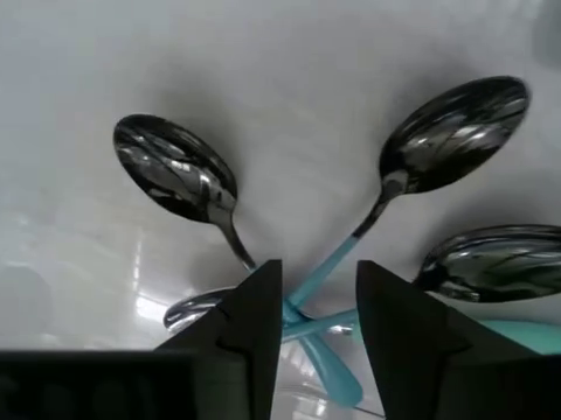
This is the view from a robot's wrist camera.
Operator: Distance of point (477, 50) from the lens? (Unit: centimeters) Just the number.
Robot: 12.4
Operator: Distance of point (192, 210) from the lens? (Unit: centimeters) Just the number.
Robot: 13.9
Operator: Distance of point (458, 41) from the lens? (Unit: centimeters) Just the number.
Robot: 12.4
